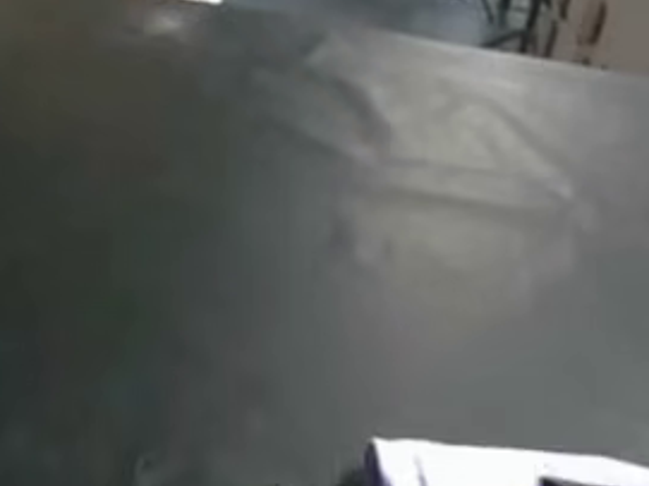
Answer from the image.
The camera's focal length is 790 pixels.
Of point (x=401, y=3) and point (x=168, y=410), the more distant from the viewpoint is point (x=401, y=3).
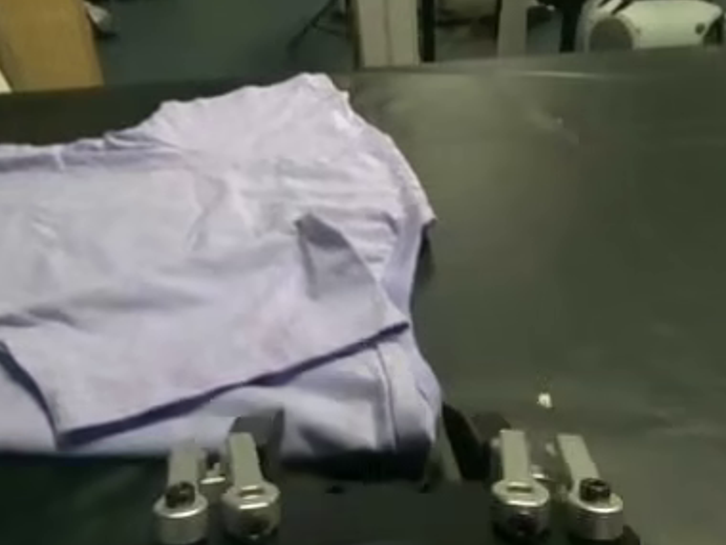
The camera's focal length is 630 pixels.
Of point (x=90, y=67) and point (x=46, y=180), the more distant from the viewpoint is point (x=90, y=67).
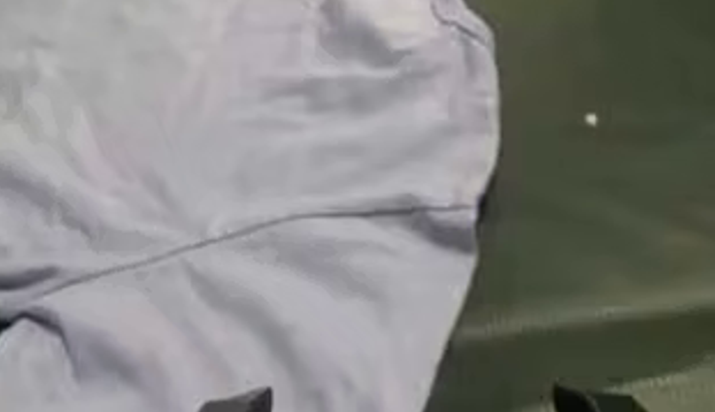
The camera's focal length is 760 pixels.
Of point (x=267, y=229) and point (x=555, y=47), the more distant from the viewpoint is point (x=555, y=47).
